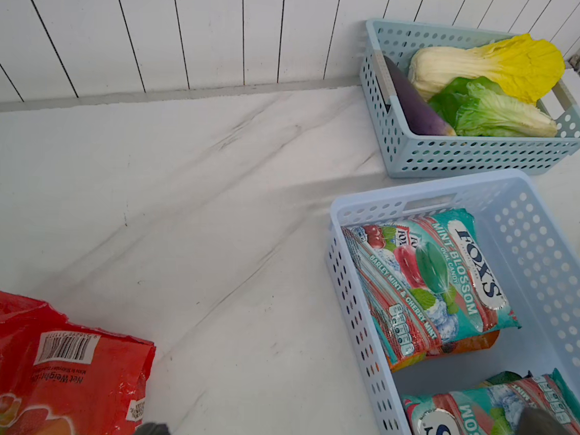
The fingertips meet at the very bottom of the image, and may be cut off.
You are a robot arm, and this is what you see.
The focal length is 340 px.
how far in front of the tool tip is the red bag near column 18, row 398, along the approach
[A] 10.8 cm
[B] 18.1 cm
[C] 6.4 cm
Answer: A
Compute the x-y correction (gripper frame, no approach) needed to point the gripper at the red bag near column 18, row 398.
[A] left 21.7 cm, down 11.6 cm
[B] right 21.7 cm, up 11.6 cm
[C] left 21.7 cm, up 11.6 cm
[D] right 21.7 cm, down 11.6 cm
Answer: A
